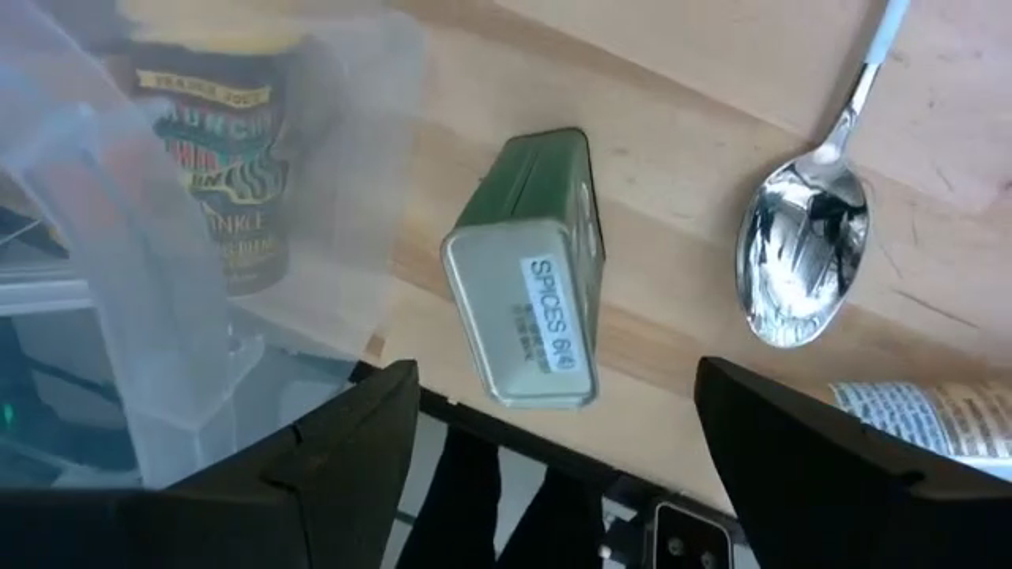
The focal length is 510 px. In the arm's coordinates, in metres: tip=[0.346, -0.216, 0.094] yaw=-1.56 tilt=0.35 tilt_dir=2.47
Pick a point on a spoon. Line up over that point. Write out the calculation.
Spoon: at (807, 252)
Where the gripper would land: (573, 306)
Error right in the image ≈ 0.069 m
Error up in the image ≈ -0.007 m, ignoring height (the point only appears above the landing spot because of the viewpoint)
Image right, in the arm's axes = (cos(yaw), sin(yaw)) = (cos(-1.56), sin(-1.56)) = (0.011, -1.000)
Image up, in the arm's axes = (-sin(yaw), cos(yaw)) = (1.000, 0.011)
Move = error right × image right + error up × image up = 0.069 × (0.011, -1.000) + (-0.007) × (1.000, 0.011) = (-0.006, -0.069) m
New position = tip + move = (0.346, -0.216) + (-0.006, -0.069) = (0.340, -0.285) m
Distance to move = √((-0.006)² + (-0.069)²) = 0.069 m
Already lined up (within 0.02 m)? 0.069 ≥ 0.02, so no
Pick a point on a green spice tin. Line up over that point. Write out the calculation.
Green spice tin: at (530, 293)
Where the gripper would land: (573, 306)
Error right in the image ≈ -0.011 m
Error up in the image ≈ 0.003 m
Image right, in the arm's axes = (cos(yaw), sin(yaw)) = (cos(-1.56), sin(-1.56)) = (0.011, -1.000)
Image up, in the arm's axes = (-sin(yaw), cos(yaw)) = (1.000, 0.011)
Move = error right × image right + error up × image up = -0.011 × (0.011, -1.000) + 0.003 × (1.000, 0.011) = (0.003, 0.011) m
New position = tip + move = (0.346, -0.216) + (0.003, 0.011) = (0.349, -0.205) m
Distance to move = √(0.003² + 0.011²) = 0.011 m
Already lined up (within 0.02 m)? 0.011 < 0.02, so yes
